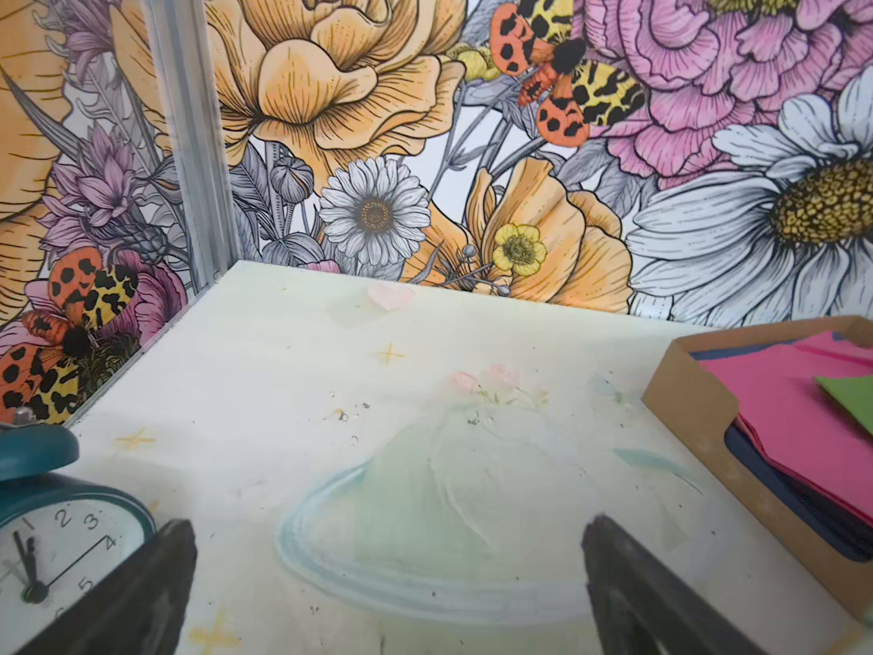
end effector to the pink napkin located at (835,429) axial (cm)	14
end effector to the shallow cardboard tray located at (699,417) axial (cm)	16
the pink napkin located at (835,429) left/right of gripper	right
L/R of the shallow cardboard tray located at (699,417) w.r.t. gripper	right
